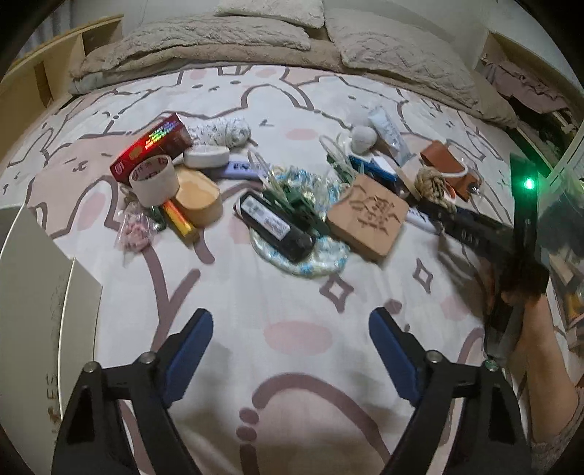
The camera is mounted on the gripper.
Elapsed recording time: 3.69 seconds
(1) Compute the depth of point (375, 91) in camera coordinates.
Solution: about 43.6 cm
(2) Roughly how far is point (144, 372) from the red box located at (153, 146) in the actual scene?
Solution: about 19.5 cm
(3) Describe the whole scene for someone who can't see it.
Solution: A pile of small mixed items lies on a pale fabric with a brown and pink pattern, with cushions or folded bedding behind it. Two black gripper fingers reach in from the bottom edge. A person's arm is at the right, beside a black device with a green light, and part of a white box-like object shows at the left.
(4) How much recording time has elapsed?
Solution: 3.69 seconds
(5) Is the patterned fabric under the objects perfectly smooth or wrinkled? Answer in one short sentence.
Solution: The patterned fabric is wrinkled in places.
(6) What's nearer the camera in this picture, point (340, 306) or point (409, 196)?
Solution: point (340, 306)
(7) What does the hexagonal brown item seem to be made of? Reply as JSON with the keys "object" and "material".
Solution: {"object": "hexagonal brown item", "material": "wood or cardboard"}
